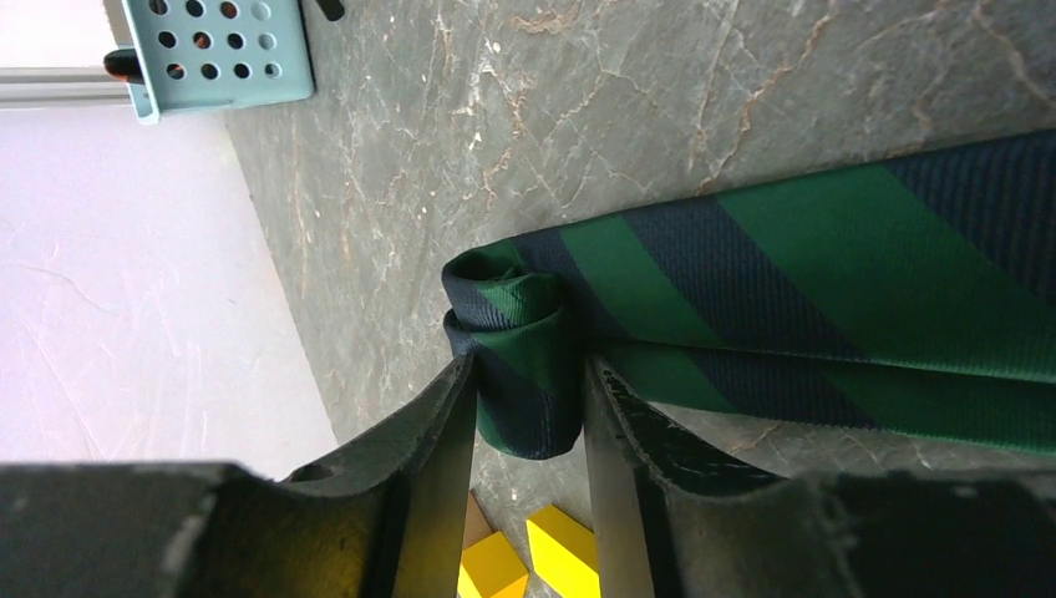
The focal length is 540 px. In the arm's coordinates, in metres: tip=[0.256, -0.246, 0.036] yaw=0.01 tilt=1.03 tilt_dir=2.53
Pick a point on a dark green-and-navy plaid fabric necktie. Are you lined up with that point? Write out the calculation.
Dark green-and-navy plaid fabric necktie: pixel (829, 298)
Going straight down, the gripper lands at: (529, 367)
Gap right in the image: about 0.068 m
Gap up in the image: about 0.037 m
Image right, in the arm's axes = (cos(yaw), sin(yaw)) = (cos(0.01), sin(0.01)) = (1.000, 0.010)
Image up, in the arm's axes = (-sin(yaw), cos(yaw)) = (-0.010, 1.000)
Move = gap right * image right + gap up * image up = 0.068 * (1.000, 0.010) + 0.037 * (-0.010, 1.000) = (0.068, 0.038) m
Target = tip + move = (0.256, -0.246) + (0.068, 0.038) = (0.324, -0.208) m
Length of the move = sqrt(0.068^2 + 0.038^2) = 0.078 m
Lined up (within 0.02 m)? 0.078 >= 0.02, so no
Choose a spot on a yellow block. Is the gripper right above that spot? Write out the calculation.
Yellow block: pixel (562, 547)
Going straight down, the gripper lands at: (529, 367)
Gap right in the image: about -0.004 m
Gap up in the image: about -0.077 m
Image right, in the arm's axes = (cos(yaw), sin(yaw)) = (cos(0.01), sin(0.01)) = (1.000, 0.010)
Image up, in the arm's axes = (-sin(yaw), cos(yaw)) = (-0.010, 1.000)
Move = gap right * image right + gap up * image up = -0.004 * (1.000, 0.010) + (-0.077) * (-0.010, 1.000) = (-0.003, -0.077) m
Target = tip + move = (0.256, -0.246) + (-0.003, -0.077) = (0.253, -0.323) m
Length of the move = sqrt((-0.003)^2 + (-0.077)^2) = 0.077 m
Lined up (within 0.02 m)? 0.077 >= 0.02, so no
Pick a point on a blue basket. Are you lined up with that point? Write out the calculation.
Blue basket: pixel (222, 50)
Going straight down, the gripper lands at: (529, 367)
Gap right in the image: about -0.237 m
Gap up in the image: about 0.095 m
Image right, in the arm's axes = (cos(yaw), sin(yaw)) = (cos(0.01), sin(0.01)) = (1.000, 0.010)
Image up, in the arm's axes = (-sin(yaw), cos(yaw)) = (-0.010, 1.000)
Move = gap right * image right + gap up * image up = -0.237 * (1.000, 0.010) + 0.095 * (-0.010, 1.000) = (-0.238, 0.093) m
Target = tip + move = (0.256, -0.246) + (-0.238, 0.093) = (0.018, -0.153) m
Length of the move = sqrt((-0.238)^2 + 0.093^2) = 0.256 m
Lined up (within 0.02 m)? 0.256 >= 0.02, so no
